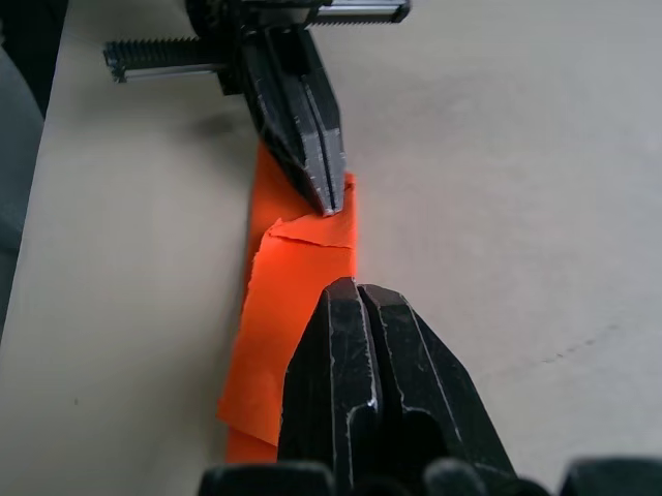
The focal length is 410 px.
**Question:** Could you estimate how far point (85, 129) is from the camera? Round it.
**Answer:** Somewhere near 18 cm.

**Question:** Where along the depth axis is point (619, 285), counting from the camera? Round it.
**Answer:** I'd estimate 14 cm.

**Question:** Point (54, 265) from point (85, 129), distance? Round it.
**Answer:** ~7 cm

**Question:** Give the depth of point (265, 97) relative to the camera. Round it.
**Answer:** 15 cm from the camera.

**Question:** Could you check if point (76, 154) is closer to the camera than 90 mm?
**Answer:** nope

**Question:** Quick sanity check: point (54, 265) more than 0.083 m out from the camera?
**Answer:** yep

